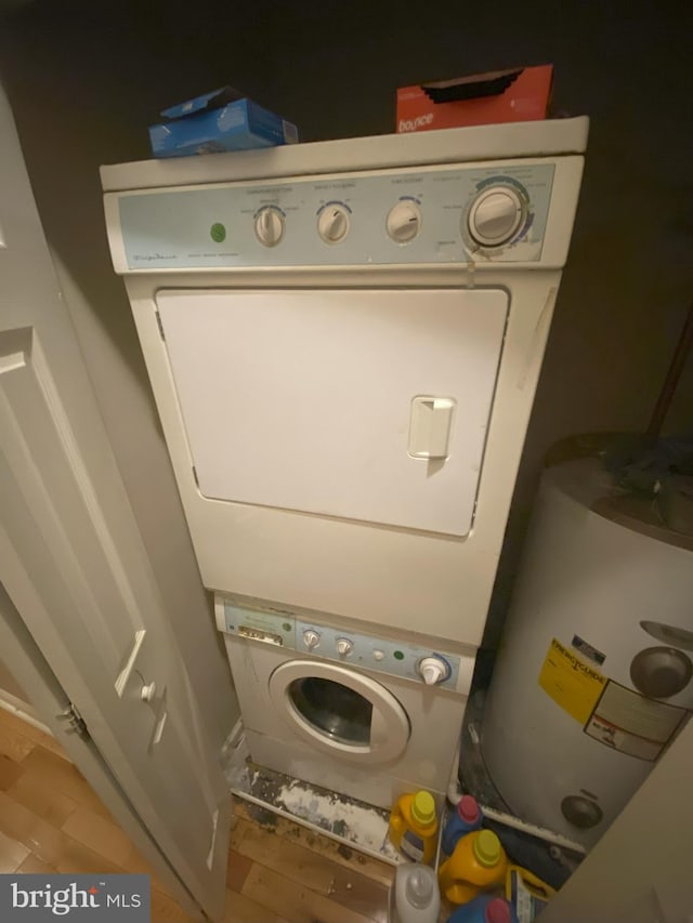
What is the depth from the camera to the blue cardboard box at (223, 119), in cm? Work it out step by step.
Edge pixels: (150, 142), (296, 127)
Physical span parallel to the image plane: about 19.9 cm
Span in the image = sqrt((296 - 150)^2 + (142 - 127)^2) = 147 px
Focal length: about 390 px
Depth = focal length * physical span / span in the image = 390 * 19.9 / 147 = 52.8 cm
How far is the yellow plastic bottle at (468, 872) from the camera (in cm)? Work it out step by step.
Edge pixels: (438, 882), (504, 849)
Physical span parallel to the image plane: about 19.7 cm
Span in the image = sqrt((504 - 438)^2 + (882 - 849)^2) = 74 px
Depth = focal length * physical span / span in the image = 390 * 19.7 / 74 = 103.8 cm
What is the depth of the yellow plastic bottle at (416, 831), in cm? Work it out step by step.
Edge pixels: (417, 790), (417, 863)
Physical span parallel to the image plane: about 21.3 cm
Span in the image = 863 - 790 = 73 px
Depth = focal length * physical span / span in the image = 390 * 21.3 / 73 = 113.8 cm
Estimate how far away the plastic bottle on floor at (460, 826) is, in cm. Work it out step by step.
Edge pixels: (478, 802), (441, 851)
Physical span parallel to the image plane: about 17.7 cm
Span in the image = sqrt((478 - 441)^2 + (851 - 802)^2) = 61 px
Depth = focal length * physical span / span in the image = 390 * 17.7 / 61 = 113.2 cm
